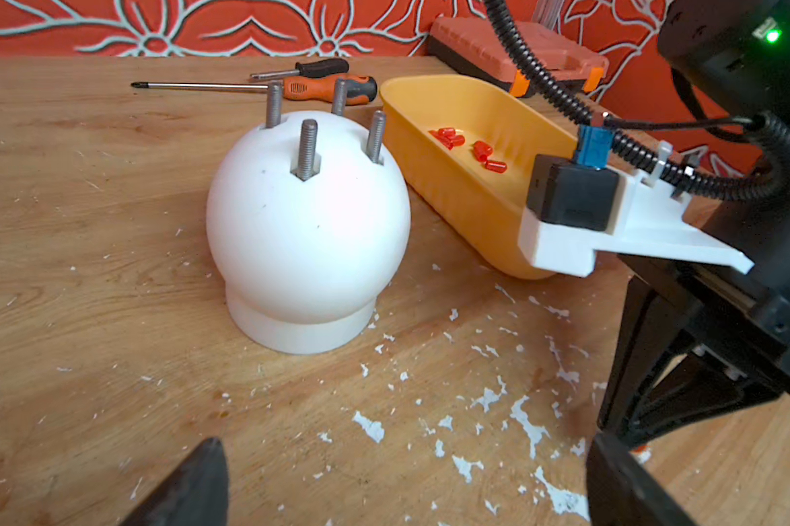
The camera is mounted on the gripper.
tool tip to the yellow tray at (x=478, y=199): 27.0 centimetres
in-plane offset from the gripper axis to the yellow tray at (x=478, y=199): right: 5.9 centimetres, down: 7.0 centimetres
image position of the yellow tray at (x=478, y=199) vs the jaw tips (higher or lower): higher
